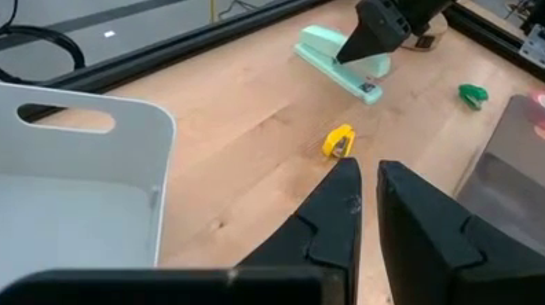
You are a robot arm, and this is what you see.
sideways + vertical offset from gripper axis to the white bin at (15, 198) left by 22.0cm, then down by 11.2cm
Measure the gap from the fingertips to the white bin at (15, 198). 29.4cm
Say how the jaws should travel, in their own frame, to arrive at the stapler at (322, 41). left by 1.4cm, then down by 6.5cm, then forward by 42.1cm
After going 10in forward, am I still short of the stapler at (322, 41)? yes
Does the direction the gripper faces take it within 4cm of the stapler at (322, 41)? no
